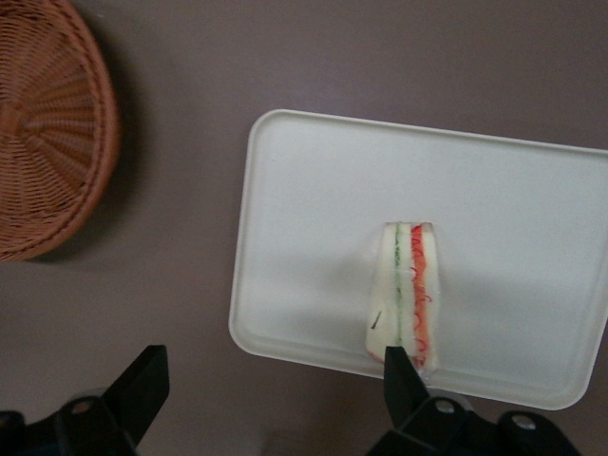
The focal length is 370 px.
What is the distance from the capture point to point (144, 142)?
0.397 metres

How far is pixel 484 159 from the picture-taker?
0.358m

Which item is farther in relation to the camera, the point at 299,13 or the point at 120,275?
the point at 120,275

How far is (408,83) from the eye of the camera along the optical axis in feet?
1.174

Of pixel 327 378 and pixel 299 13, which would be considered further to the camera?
pixel 327 378

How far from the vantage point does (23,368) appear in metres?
0.459

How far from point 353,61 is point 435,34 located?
3.14 inches

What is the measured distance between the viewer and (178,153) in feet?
1.297

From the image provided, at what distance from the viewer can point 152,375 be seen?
134 millimetres

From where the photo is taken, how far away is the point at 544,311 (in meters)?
0.371

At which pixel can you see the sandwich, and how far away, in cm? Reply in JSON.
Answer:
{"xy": [407, 294], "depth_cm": 34.8}

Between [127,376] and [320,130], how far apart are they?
303 mm

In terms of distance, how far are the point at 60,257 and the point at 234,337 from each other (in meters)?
0.227

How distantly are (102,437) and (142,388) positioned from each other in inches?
1.52

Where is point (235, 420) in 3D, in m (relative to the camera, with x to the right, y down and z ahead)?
(-0.085, 0.222, 0.435)

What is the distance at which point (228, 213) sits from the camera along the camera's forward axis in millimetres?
399

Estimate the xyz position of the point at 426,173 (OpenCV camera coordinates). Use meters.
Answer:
(0.119, -0.059, 0.367)

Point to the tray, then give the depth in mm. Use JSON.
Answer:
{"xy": [313, 229], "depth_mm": 389}

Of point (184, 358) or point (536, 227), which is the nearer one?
point (536, 227)
